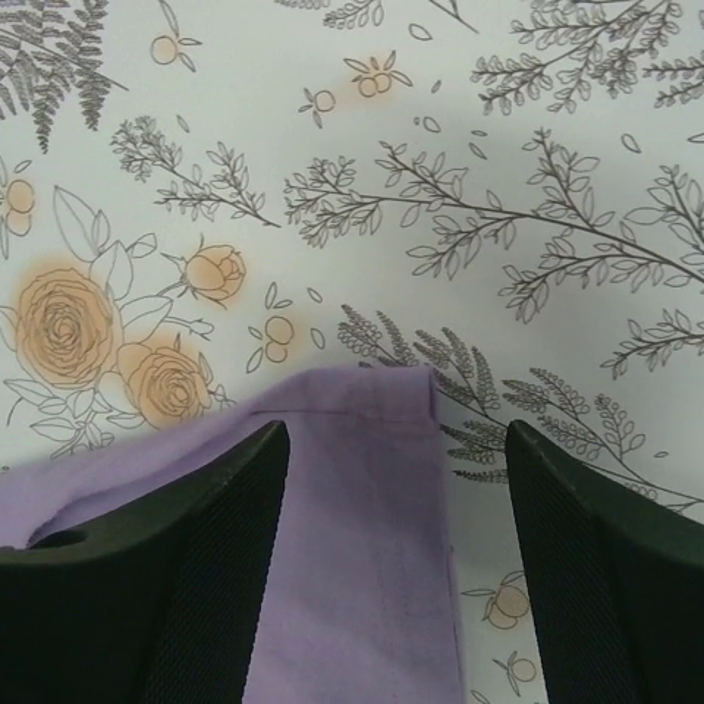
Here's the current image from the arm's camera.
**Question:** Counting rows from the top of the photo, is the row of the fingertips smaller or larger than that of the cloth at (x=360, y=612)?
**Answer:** smaller

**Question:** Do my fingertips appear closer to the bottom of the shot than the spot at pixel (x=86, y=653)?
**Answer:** no

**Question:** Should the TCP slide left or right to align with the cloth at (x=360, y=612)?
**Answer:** left

